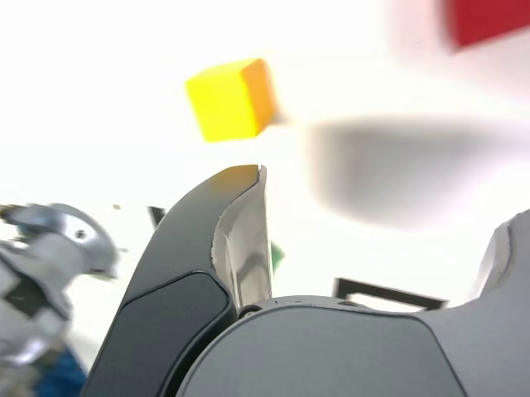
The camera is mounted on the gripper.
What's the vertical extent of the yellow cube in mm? 42mm
